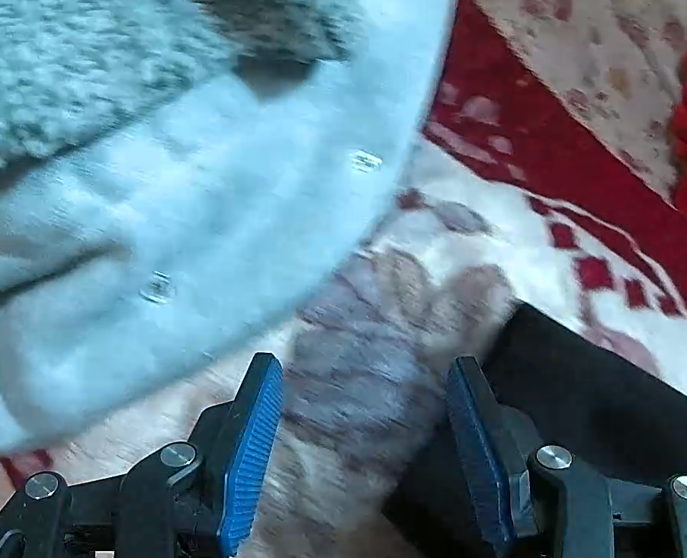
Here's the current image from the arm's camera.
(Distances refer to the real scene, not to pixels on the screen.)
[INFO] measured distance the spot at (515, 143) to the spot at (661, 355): 18.2 centimetres
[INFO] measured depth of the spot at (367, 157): 24.3 centimetres
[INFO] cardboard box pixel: Not in this picture
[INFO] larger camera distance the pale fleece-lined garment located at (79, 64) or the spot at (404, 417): The spot at (404, 417)
